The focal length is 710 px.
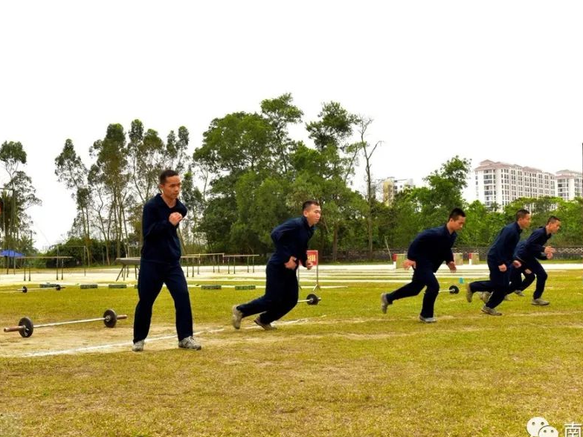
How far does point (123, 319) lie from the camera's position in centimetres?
1287

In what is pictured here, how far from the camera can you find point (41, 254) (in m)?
73.8

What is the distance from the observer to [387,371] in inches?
265

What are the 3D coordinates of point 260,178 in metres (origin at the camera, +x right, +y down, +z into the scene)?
(-3.38, -4.35, 77.47)

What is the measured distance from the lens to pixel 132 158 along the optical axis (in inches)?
3071

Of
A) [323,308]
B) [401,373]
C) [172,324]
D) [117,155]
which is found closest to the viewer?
[401,373]

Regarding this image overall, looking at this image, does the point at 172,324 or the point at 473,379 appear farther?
the point at 172,324

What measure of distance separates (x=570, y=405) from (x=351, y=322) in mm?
6649

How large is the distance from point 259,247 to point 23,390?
7353cm

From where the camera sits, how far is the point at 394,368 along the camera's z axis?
690 centimetres

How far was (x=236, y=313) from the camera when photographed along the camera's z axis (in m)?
10.8

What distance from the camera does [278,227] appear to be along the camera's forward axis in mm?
10663

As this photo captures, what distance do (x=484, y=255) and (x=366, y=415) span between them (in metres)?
77.9

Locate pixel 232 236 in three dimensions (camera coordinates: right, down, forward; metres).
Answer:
(-6.42, 1.98, 76.91)

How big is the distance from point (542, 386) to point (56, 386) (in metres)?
4.06

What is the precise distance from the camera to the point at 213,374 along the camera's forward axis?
22.0 feet

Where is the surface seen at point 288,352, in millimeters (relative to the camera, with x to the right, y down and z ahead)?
(-40, 1535, 8170)

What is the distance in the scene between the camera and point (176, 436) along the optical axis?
14.5 ft

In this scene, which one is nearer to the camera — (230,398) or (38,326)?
(230,398)

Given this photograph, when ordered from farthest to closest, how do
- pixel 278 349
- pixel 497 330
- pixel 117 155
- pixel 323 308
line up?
1. pixel 117 155
2. pixel 323 308
3. pixel 497 330
4. pixel 278 349

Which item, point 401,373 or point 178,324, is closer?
point 401,373

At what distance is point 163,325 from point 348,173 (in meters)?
67.2

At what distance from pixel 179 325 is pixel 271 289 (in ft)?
7.06
